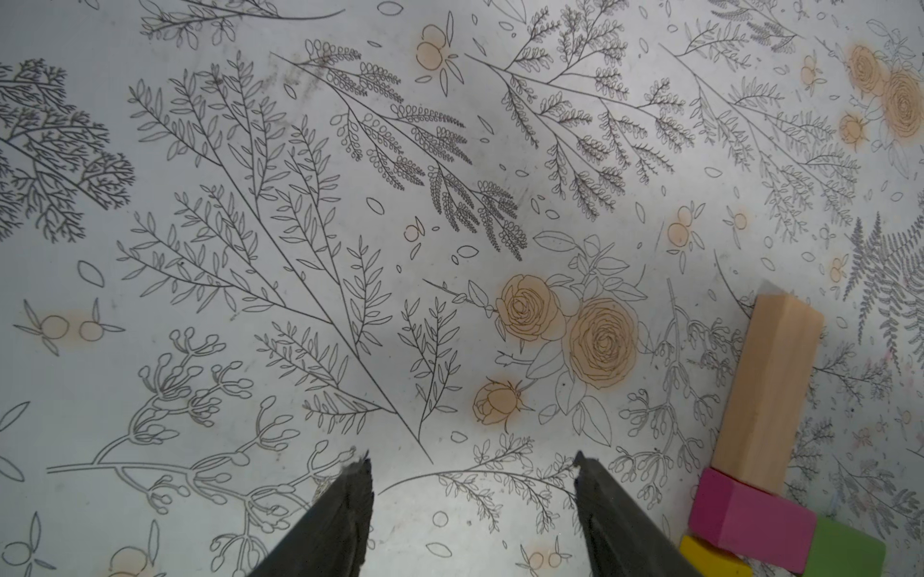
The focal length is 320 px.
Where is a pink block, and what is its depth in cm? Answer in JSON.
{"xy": [749, 521], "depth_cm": 14.9}
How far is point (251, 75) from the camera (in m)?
0.111
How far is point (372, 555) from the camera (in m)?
0.121
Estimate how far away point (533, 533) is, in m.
0.137
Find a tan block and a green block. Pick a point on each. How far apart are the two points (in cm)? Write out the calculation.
Tan block: pixel (784, 331), depth ≈ 15.7 cm
Green block: pixel (845, 554), depth ≈ 16.7 cm
Difference across the image ≈ 11.7 cm
Depth difference = 16.7 - 15.7 = 1.0 cm
Straight-line distance = sqrt(difference across the image^2 + depth difference^2) = sqrt(11.7^2 + 1.0^2) = 11.7 cm
